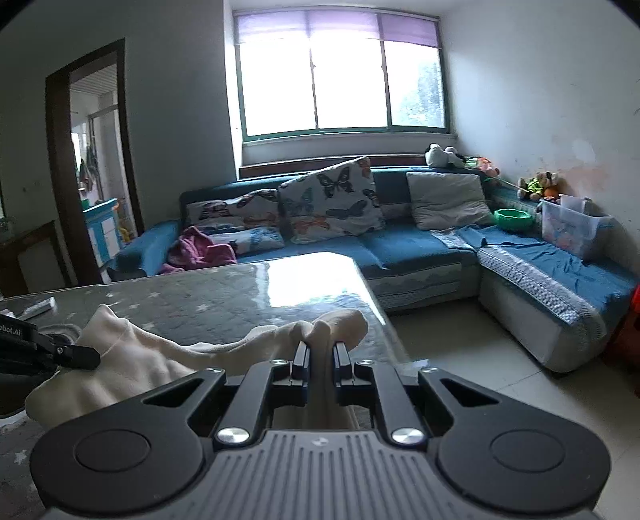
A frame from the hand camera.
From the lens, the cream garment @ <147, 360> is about 0.2 m away.
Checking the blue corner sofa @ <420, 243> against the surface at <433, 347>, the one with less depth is the surface at <433, 347>.
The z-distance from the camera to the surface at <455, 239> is 1.6 m.
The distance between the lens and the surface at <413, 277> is 1.4 m.
